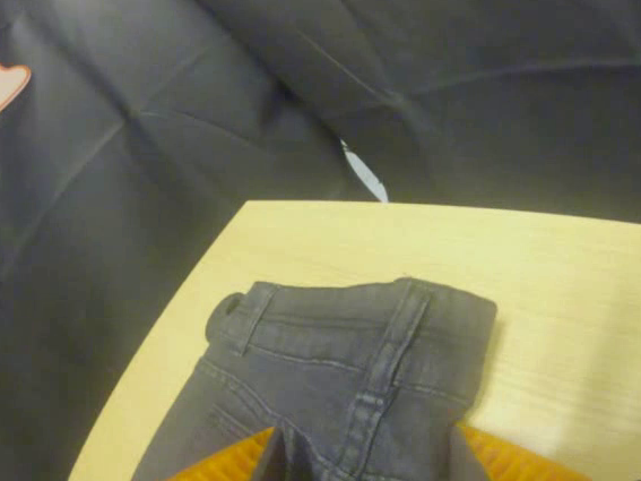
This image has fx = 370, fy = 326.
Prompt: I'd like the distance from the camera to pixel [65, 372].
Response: 51.6 cm.

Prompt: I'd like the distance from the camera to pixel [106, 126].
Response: 50.0 cm.

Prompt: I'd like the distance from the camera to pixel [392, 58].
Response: 42.3 cm.

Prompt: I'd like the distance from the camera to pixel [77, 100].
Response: 46.5 cm.

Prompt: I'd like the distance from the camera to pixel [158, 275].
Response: 59.0 cm.

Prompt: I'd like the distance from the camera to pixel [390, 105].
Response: 48.6 cm.

